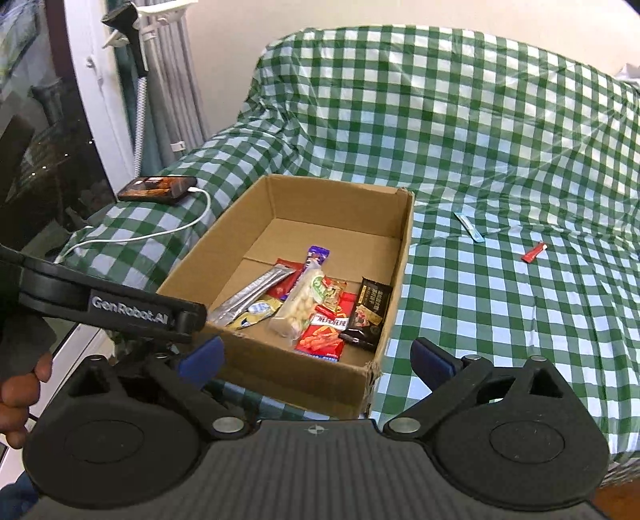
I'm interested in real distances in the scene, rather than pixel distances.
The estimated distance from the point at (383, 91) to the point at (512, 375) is 73.5cm.
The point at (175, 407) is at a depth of 6.4cm.
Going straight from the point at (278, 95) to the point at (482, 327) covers 73.6cm.
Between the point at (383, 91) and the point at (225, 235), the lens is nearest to the point at (225, 235).
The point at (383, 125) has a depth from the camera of 67.6cm.
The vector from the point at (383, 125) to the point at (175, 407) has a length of 75.2cm.
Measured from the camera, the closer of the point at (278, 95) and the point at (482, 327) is the point at (482, 327).
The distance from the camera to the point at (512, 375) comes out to 7.4cm.
